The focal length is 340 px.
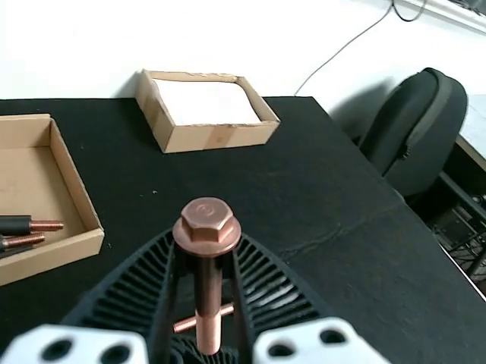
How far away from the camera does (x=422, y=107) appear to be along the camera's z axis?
0.832 metres

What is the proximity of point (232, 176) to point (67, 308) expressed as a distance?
0.836 feet

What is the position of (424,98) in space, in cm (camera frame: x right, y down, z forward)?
(44.7, -18.9, 82.1)

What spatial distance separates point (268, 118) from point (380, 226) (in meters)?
0.247

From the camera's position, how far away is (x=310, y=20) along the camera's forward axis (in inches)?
21.58

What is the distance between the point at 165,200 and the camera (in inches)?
15.64

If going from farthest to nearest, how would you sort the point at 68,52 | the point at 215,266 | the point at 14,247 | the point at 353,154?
the point at 353,154 > the point at 68,52 > the point at 14,247 > the point at 215,266

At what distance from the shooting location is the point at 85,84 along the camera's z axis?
41.5 cm

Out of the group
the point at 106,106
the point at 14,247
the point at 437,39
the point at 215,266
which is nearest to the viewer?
the point at 215,266

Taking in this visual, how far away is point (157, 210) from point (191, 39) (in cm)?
22.7

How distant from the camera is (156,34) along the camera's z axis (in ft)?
1.352

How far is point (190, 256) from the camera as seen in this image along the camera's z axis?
0.109 metres

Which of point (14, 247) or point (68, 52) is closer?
point (14, 247)

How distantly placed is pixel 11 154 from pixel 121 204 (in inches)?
4.55

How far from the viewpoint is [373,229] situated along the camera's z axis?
536 millimetres

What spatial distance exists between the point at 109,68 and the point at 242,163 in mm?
213

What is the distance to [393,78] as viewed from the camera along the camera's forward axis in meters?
0.886

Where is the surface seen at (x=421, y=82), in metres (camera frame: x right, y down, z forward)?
(0.437, -0.224, 0.812)

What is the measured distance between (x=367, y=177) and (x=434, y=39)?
0.469 metres

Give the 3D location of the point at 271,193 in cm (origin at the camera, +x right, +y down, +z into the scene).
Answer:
(5.1, 2.3, 48.7)

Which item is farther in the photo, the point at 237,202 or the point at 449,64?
the point at 449,64

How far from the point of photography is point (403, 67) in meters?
0.873

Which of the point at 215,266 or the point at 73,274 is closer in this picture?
the point at 215,266
